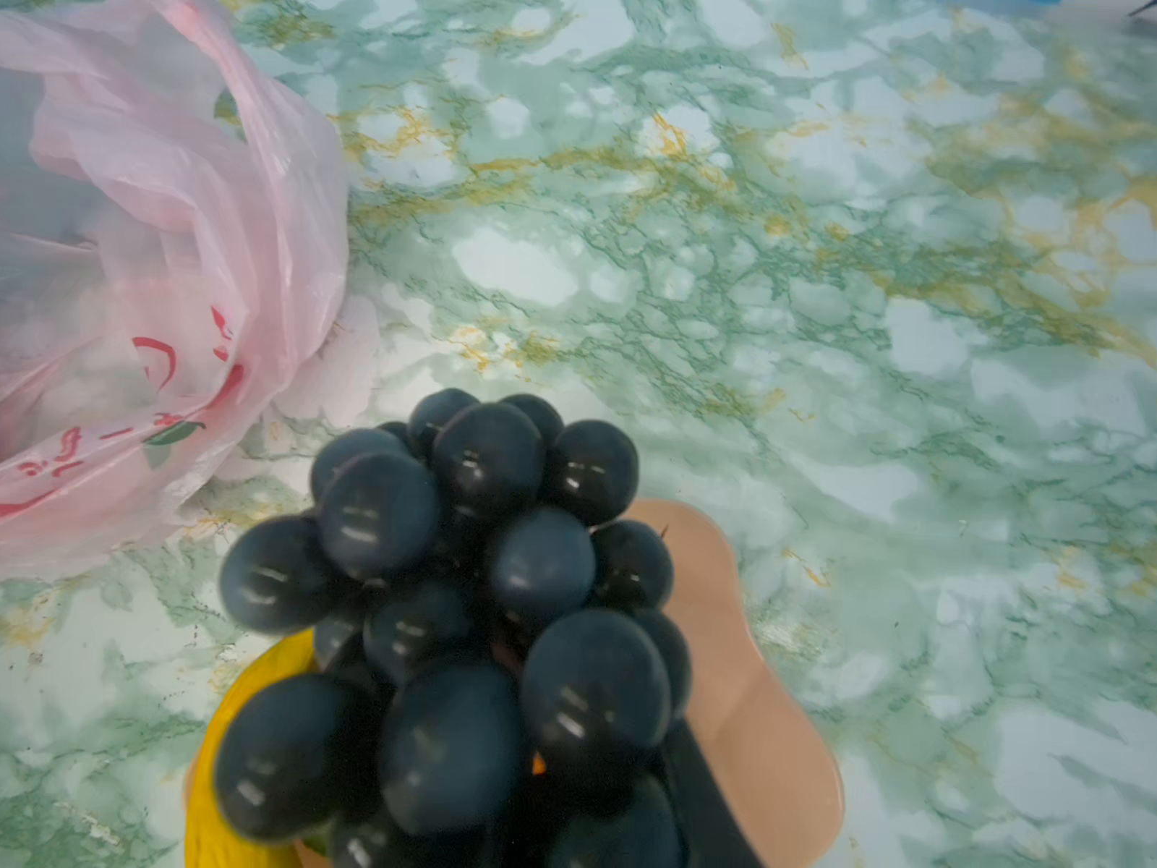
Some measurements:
To grasp the dark green fruit @ [279, 580], what opening width is needed? [cm] Reply in plain English.
=> Just about 1.8 centimetres.
Of the dark green fruit @ [279, 580] and the plastic bag @ [96, 245], which is a longer way from the camera? Reply in plain English.
=> It would be the plastic bag.
